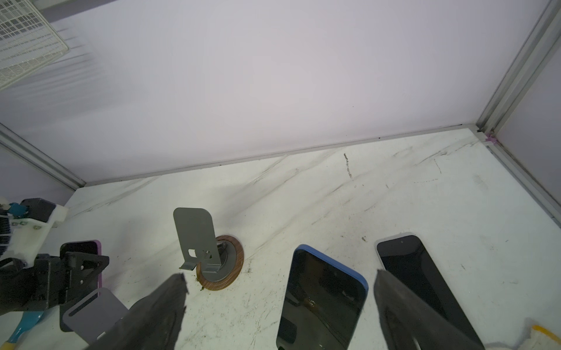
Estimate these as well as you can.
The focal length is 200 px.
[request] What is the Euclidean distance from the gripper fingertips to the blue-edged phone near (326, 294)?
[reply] about 11.6 centimetres
